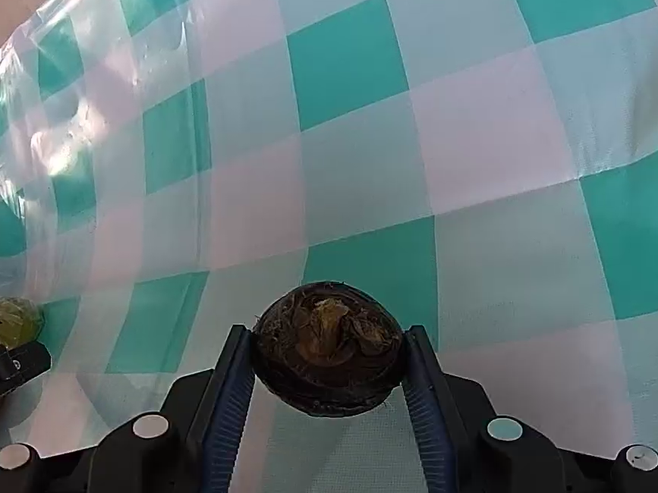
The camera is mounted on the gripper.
**Question:** Estimate depth: the dark brown wrinkled fruit at x=325, y=346.
(A) 7 cm
(B) 11 cm
**Answer:** B

**Question:** Estimate depth: the plastic-wrapped yellow-green fruit at x=10, y=322.
(A) 6 cm
(B) 17 cm
(C) 10 cm
(D) 27 cm
**Answer:** D

**Question:** To grasp the dark brown wrinkled fruit at x=325, y=346, what opening width is needed?
(A) 2 cm
(B) 4 cm
(C) 7 cm
**Answer:** B

